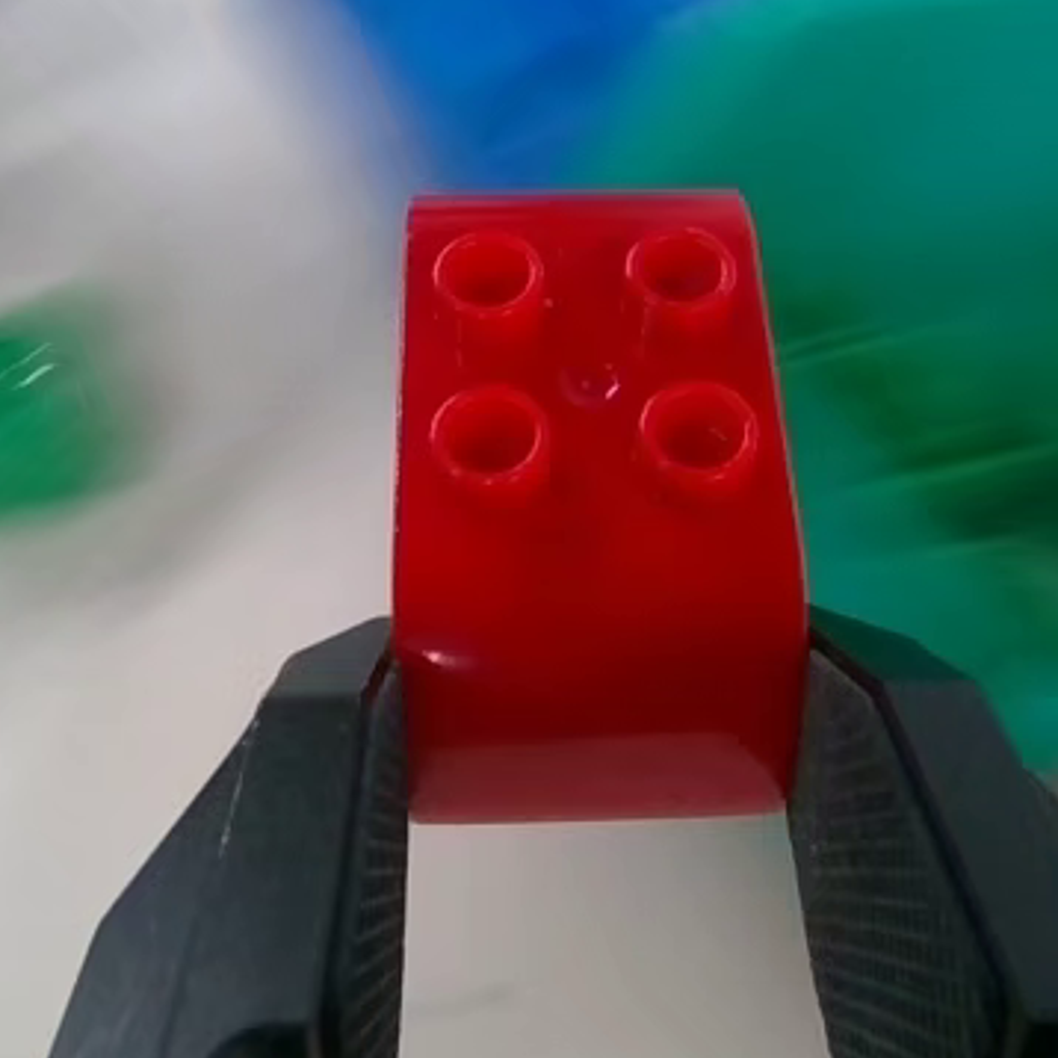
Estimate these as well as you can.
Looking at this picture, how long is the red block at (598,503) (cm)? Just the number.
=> 5.5
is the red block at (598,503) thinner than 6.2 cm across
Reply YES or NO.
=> YES
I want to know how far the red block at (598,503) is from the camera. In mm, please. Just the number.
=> 90
